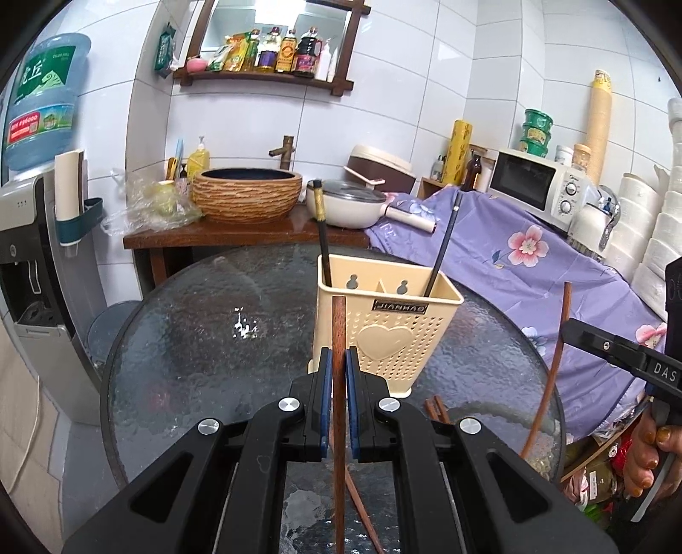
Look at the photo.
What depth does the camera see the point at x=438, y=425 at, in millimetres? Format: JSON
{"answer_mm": 72}

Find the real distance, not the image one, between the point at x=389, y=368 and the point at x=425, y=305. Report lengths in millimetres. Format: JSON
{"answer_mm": 92}

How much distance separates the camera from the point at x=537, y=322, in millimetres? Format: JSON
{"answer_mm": 597}

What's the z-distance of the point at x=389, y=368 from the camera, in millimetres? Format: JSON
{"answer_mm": 281}

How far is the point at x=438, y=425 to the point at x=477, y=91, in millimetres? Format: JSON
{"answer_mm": 1638}

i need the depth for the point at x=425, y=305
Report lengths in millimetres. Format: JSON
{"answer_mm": 233}

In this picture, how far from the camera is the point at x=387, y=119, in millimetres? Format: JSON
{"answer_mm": 1073}

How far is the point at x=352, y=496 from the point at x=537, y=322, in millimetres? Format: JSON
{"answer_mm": 701}

